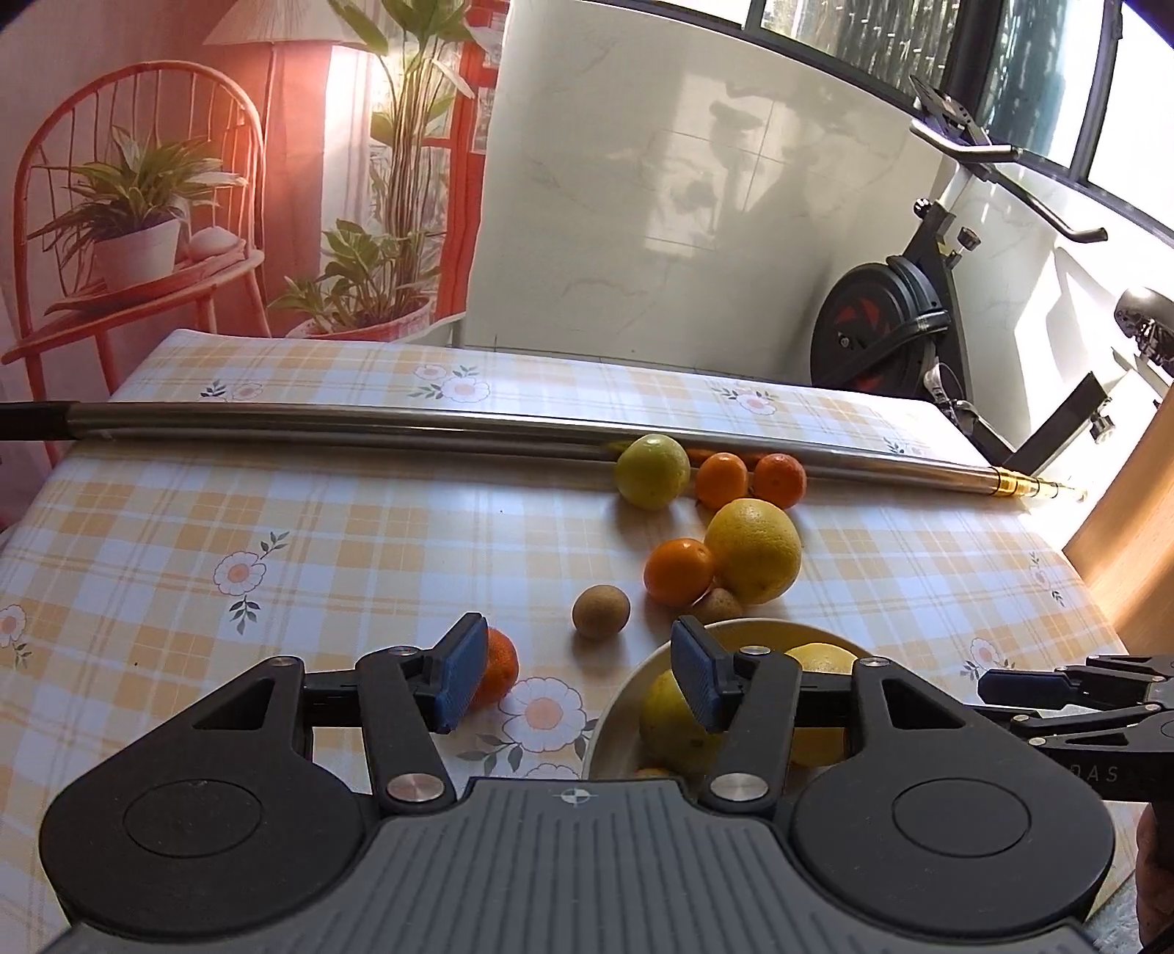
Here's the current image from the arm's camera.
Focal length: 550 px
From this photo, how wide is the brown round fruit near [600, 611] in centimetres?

2.9 centimeters.

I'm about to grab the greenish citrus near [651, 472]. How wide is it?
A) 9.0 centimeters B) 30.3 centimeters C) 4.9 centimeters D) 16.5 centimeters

C) 4.9 centimeters

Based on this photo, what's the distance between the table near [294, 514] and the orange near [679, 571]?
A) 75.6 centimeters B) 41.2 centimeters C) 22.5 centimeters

C) 22.5 centimeters

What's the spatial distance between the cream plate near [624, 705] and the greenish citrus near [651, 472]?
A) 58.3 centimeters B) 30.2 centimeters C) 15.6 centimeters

C) 15.6 centimeters

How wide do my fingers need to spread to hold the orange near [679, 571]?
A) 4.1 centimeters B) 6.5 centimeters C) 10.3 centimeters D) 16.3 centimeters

A) 4.1 centimeters

